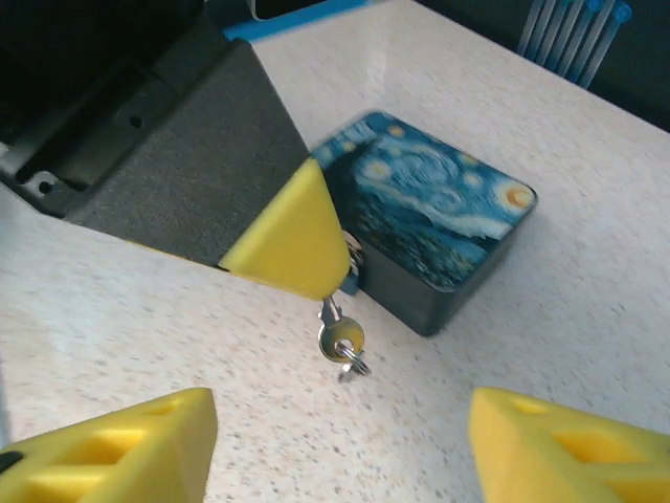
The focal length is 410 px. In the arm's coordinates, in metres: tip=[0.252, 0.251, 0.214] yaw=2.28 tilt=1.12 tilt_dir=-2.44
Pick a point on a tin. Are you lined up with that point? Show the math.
Tin: at (440, 210)
Where the gripper would land if lowered straight down: below the image
Gap right in the image ≈ 0.076 m
Gap up in the image ≈ 0.187 m
Image right, in the arm's axes = (cos(yaw), sin(yaw)) = (cos(2.28), sin(2.28)) = (-0.651, 0.759)
Image up, in the arm's axes = (-sin(yaw), cos(yaw)) = (-0.759, -0.651)
Move = gap right * image right + gap up * image up = 0.076 * (-0.651, 0.759) + 0.187 * (-0.759, -0.651) = (-0.191, -0.064) m
Target = tip + move = (0.252, 0.251) + (-0.191, -0.064) = (0.061, 0.187) m
Length of the move = sqrt((-0.191)^2 + (-0.064)^2) = 0.201 m
Lined up (within 0.02 m)? 0.201 >= 0.02, so no
